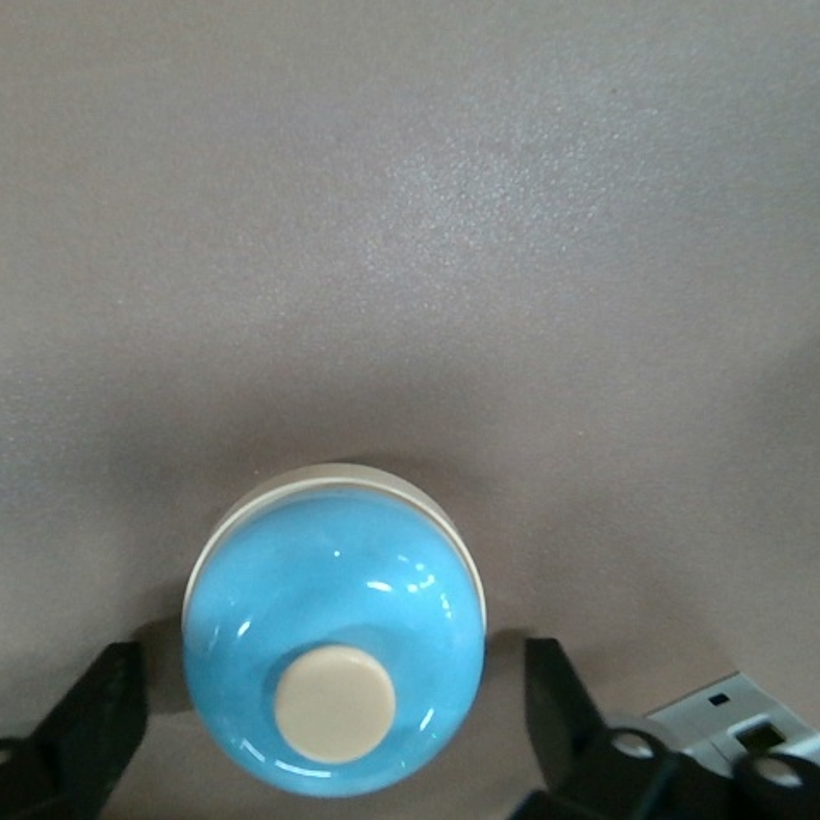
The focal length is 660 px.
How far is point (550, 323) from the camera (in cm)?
14.4
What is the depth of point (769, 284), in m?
0.14
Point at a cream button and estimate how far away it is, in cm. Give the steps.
Position in the image: (333, 696)
Edge pixels: (275, 704), (395, 704)
Apparent size = 395 − 275 = 120 px
Real size ≈ 2.0 cm
Depth = focal length × real size ÷ apparent size = 660 × 2.0 ÷ 120 = 11.0 cm
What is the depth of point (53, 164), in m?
0.14
